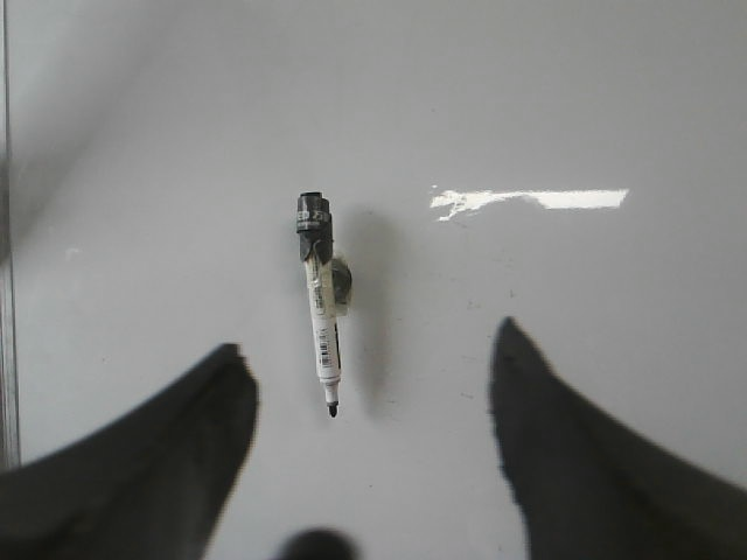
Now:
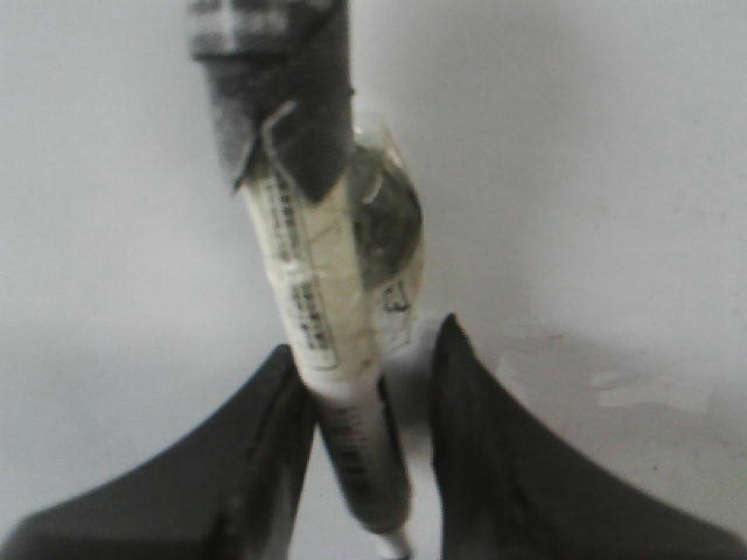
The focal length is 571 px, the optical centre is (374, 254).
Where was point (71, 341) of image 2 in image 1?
[237, 335]
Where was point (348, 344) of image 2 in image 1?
[328, 307]
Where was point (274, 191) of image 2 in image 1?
[313, 261]
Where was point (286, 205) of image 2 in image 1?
[316, 265]
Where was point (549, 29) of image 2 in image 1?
[381, 227]
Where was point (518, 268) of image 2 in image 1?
[384, 295]
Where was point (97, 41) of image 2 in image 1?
[262, 236]
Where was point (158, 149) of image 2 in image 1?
[275, 265]
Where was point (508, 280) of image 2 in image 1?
[382, 299]
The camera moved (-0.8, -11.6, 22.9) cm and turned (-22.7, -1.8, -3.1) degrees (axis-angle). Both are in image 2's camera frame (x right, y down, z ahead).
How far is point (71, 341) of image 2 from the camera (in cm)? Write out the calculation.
Same point in image 1: (237, 335)
Lens distortion: small
Corrected for the turn = (237, 335) rotated by (22.7, 1.8, 3.1) degrees = (255, 98)
Shift in y = 98 − 341 = -243 px
Pixels from centre = 98 − 254 = -156 px
Depth = (focal length × move down − pixels from centre × move ahead) / shift = (571 × (-11.6) − (-156) × 22.9) / (-243) = (-6623.6 − (-3572.4)) / (-243) = -3051.2 / (-243) = 12.6 cm
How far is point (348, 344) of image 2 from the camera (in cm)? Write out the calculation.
Same point in image 1: (328, 307)
Lens distortion: small
Corrected for the turn = (328, 307) rotated by (22.7, 1.8, 3.1) degrees = (348, 73)
Shift in y = 73 − 344 = -271 px
Pixels from centre = 73 − 254 = -181 px
Depth = (focal length × move down − pixels from centre × move ahead) / shift = (571 × (-11.6) − (-181) × 22.9) / (-271) = (-6623.6 − (-4144.9)) / (-271) = -2478.7 / (-271) = 9.1 cm
